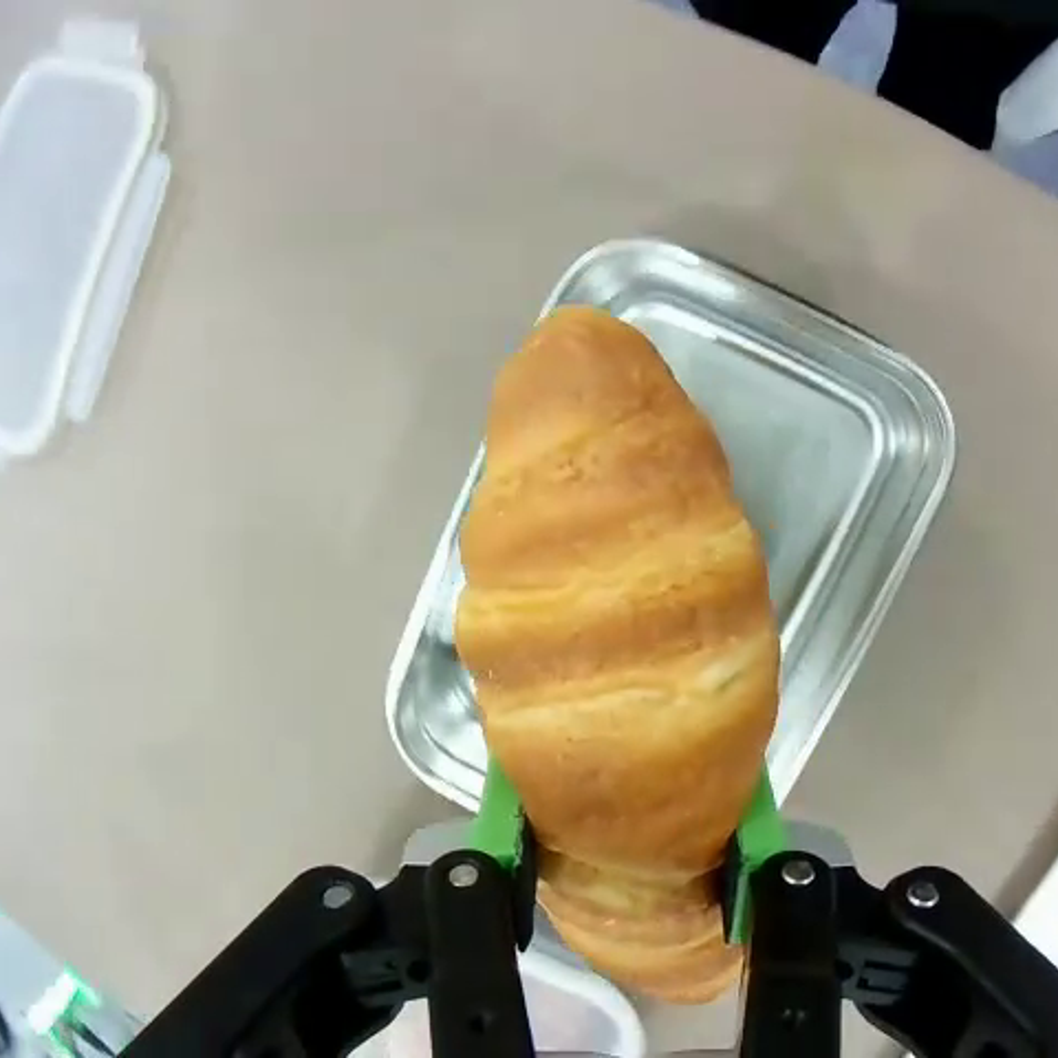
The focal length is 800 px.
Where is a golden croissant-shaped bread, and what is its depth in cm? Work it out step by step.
Location: (620, 642)
Endpoints: (459, 655), (779, 655)
Size in pixels = 779 - 459 = 320 px
True size: about 4.9 cm
Depth = focal length * true size / size in pixels = 800 * 4.9 / 320 = 12.3 cm
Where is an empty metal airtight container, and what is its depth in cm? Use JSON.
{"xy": [849, 419], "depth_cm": 26.7}
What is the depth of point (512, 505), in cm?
11.5
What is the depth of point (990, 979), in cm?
8.0
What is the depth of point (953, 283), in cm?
25.9
